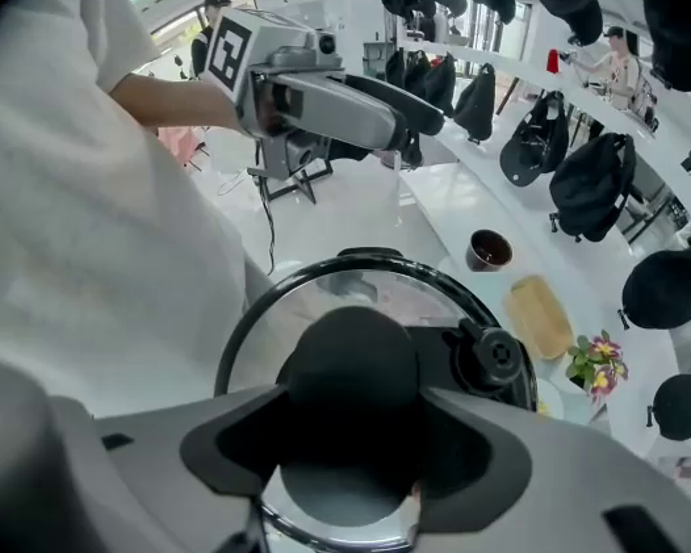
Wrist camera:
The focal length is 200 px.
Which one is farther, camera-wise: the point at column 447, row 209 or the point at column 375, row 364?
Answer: point at column 447, row 209
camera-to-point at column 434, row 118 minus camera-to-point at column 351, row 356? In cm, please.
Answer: 4.7
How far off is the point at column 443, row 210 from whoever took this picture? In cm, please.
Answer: 111.1
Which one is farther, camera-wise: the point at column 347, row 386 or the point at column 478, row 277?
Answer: point at column 478, row 277
